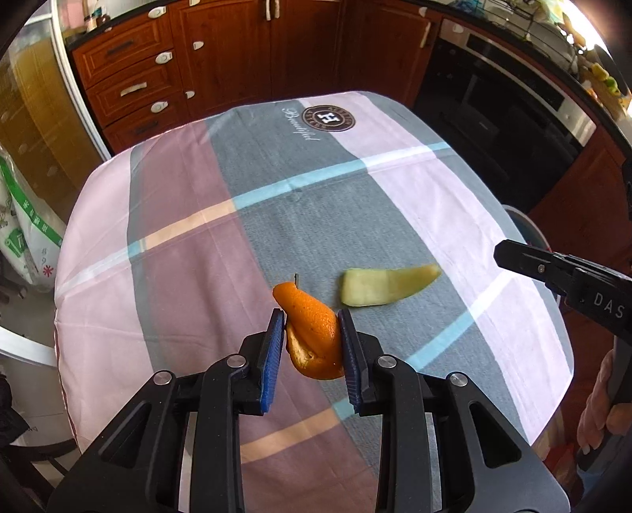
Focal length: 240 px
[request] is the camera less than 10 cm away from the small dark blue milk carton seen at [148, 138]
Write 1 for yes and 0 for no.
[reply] small dark blue milk carton not visible
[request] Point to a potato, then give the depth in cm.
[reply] not in view
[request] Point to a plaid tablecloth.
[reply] [197, 205]
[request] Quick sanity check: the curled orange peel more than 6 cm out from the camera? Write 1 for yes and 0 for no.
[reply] 1
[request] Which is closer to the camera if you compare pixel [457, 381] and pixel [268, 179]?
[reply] pixel [457, 381]
